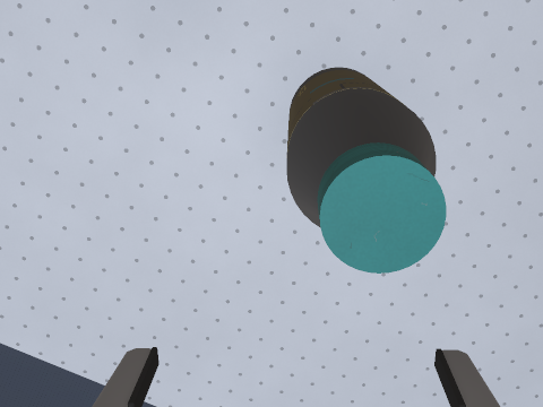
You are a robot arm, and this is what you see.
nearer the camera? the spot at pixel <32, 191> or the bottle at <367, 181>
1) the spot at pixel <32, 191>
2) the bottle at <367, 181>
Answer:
2) the bottle at <367, 181>
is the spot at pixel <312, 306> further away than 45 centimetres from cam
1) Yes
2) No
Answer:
2) No
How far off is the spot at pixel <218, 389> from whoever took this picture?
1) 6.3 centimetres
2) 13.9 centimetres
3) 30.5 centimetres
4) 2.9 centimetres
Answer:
3) 30.5 centimetres
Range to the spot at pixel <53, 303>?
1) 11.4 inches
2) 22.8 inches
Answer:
1) 11.4 inches
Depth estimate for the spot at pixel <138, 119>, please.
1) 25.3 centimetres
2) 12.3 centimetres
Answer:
1) 25.3 centimetres
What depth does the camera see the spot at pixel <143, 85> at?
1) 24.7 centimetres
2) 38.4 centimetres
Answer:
1) 24.7 centimetres
